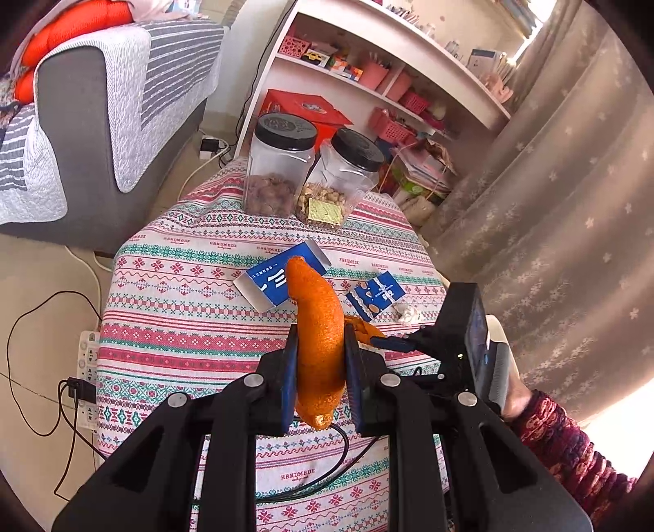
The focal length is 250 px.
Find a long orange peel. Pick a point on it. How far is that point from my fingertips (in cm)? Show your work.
Where the fingertips would meet: at (321, 336), depth ≈ 13.1 cm
Long orange peel: at (317, 327), depth ≈ 10.5 cm
Ahead = object depth − fingertip depth = 10.5 − 13.1 = -2.6 cm
Right of the fingertips ≈ -0.2 cm
Down from the fingertips ≈ -1.1 cm
Straight-line distance = √(ahead² + right² + down²) = √((-2.6)² + (-0.2)² + (-1.1)²) = 2.8 cm
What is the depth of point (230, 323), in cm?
29.3
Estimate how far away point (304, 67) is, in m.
0.860
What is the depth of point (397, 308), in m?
0.434
